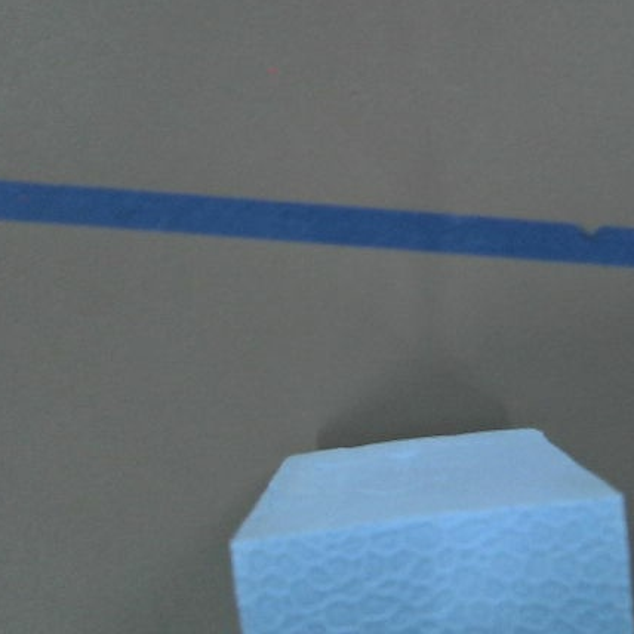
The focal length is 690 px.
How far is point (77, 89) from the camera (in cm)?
17.5
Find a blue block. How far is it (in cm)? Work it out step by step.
Pixel: (482, 531)
Edge pixels: (239, 531), (625, 531)
Apparent span = 625 - 239 = 386 px
Physical span ~ 5.8 cm
Depth = focal length * physical span / apparent span = 690 * 5.8 / 386 = 10.4 cm
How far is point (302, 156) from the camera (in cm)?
17.4
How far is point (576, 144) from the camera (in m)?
0.174
